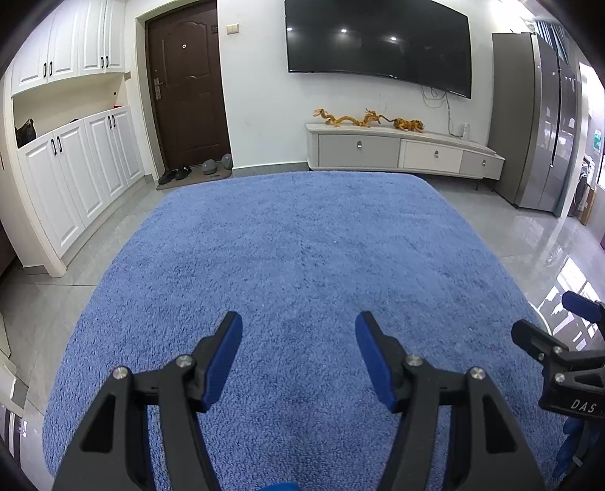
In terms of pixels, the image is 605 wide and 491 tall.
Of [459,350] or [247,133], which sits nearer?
[459,350]

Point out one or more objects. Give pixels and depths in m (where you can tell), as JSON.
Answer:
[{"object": "dark door", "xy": [187, 87], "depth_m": 1.701}, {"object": "low TV cabinet", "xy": [405, 151], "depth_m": 1.415}, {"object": "blue shaggy rug", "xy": [303, 264], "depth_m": 0.262}, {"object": "large TV", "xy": [378, 42]}, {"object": "grey fridge", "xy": [537, 121]}]

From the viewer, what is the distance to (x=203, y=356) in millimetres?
77

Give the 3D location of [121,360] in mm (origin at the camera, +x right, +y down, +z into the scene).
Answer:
(-178, 106, 162)

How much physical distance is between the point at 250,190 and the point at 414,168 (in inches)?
60.22

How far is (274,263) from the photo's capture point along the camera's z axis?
0.27m

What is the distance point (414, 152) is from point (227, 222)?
1587 millimetres

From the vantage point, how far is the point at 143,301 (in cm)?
22.3

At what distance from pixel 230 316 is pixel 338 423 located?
0.11 meters

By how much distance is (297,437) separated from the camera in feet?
0.40

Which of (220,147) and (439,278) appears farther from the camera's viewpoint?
(220,147)

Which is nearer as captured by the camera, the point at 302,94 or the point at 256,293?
the point at 256,293

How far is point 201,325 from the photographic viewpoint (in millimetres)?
202

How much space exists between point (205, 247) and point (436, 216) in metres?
0.36

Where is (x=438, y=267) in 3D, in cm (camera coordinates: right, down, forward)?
(16.8, 1.6, 24.6)

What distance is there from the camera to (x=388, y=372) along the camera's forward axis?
0.07 metres

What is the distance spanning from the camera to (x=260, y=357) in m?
0.18

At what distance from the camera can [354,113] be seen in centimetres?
149.3
